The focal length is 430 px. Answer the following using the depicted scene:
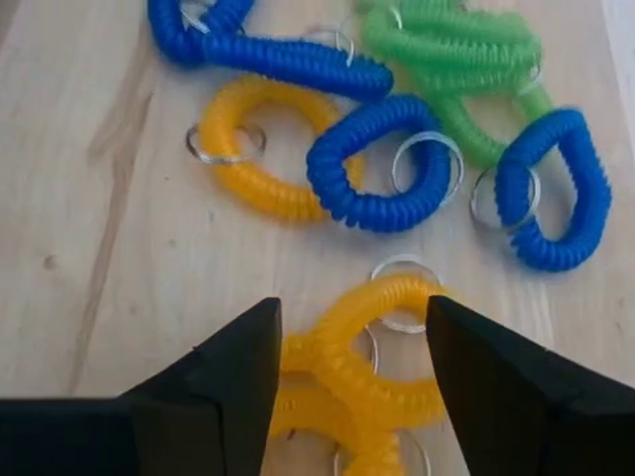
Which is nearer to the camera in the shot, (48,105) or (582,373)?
(582,373)

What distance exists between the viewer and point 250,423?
74 millimetres

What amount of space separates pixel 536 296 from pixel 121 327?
131 millimetres

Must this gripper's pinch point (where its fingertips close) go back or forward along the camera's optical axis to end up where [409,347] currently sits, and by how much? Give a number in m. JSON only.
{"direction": "forward", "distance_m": 0.021}

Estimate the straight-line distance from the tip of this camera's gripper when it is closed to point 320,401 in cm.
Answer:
2.6

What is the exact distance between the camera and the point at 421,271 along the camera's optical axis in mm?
139

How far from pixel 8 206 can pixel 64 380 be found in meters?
0.051

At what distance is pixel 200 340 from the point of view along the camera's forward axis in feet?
0.385

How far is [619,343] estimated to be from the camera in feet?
0.481

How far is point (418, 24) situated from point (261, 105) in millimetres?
66

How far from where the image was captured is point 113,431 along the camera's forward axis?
0.034 metres

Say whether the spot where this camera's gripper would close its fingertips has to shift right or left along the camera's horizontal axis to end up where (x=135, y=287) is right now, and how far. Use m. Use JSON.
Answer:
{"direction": "left", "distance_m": 0.059}

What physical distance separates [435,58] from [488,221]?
0.058m

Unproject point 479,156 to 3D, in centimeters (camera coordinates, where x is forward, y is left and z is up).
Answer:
(15.3, -5.8, 2.9)

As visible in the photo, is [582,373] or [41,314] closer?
[582,373]

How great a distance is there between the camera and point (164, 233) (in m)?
0.125

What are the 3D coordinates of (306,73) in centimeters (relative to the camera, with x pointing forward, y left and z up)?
(13.5, 0.4, 5.2)

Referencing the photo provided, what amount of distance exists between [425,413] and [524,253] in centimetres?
6.6

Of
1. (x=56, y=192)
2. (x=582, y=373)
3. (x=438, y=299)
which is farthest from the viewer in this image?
(x=56, y=192)

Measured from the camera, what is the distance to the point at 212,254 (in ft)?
0.413

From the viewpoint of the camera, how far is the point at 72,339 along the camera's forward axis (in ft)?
0.362

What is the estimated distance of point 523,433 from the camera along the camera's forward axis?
6.5 centimetres

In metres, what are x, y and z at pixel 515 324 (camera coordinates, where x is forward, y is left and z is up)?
(0.140, -0.065, -0.028)

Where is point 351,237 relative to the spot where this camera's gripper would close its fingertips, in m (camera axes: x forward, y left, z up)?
(0.029, -0.002, 0.019)

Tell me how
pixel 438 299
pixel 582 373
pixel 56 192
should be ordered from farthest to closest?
1. pixel 56 192
2. pixel 438 299
3. pixel 582 373

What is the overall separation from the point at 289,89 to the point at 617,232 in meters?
0.133

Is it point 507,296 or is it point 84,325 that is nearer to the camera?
point 84,325
